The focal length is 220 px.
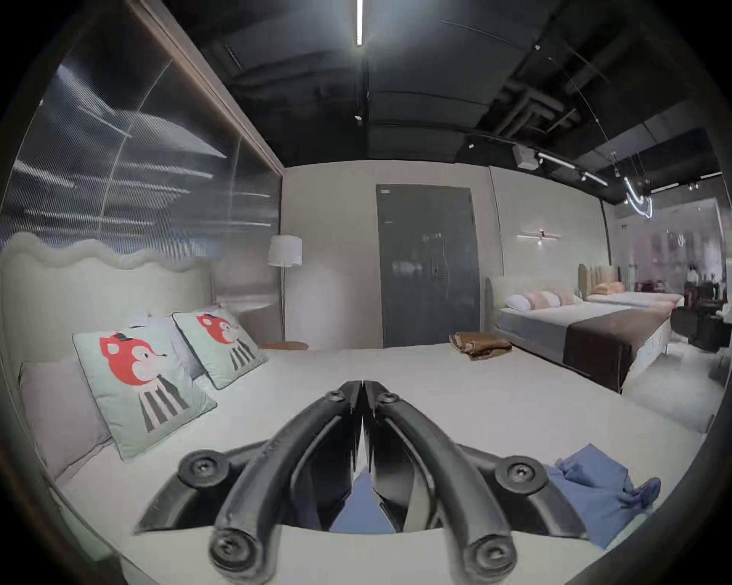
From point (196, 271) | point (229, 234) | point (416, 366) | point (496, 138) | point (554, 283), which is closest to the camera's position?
point (416, 366)

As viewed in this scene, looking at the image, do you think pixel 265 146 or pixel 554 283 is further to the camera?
pixel 554 283

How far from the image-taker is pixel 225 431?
454mm

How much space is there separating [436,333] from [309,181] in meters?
2.866

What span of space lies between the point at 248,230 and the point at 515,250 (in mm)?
3685

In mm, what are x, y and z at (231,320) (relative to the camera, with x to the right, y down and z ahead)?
(-740, 158, 1035)

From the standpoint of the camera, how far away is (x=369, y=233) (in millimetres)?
2867

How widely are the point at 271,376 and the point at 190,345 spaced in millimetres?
402

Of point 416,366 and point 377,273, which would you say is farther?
point 377,273

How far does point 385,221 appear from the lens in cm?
286.9

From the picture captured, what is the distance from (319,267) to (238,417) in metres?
2.455

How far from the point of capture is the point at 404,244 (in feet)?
9.444

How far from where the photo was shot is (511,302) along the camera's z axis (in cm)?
249.2

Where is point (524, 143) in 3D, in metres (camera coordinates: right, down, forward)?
(2.179, -2.056, 1.986)

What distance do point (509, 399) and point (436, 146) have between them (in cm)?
307.3

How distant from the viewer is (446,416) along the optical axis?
0.550m

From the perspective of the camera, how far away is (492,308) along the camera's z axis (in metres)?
2.734

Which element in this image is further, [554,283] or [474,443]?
[554,283]

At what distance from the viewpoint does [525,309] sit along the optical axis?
88.80 inches

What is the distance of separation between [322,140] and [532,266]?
3928 millimetres

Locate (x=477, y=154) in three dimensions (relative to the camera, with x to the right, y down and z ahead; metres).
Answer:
(1.855, -2.299, 2.845)

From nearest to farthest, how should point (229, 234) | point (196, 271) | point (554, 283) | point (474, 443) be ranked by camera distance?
point (474, 443) < point (196, 271) < point (229, 234) < point (554, 283)

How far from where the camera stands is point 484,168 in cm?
282.5
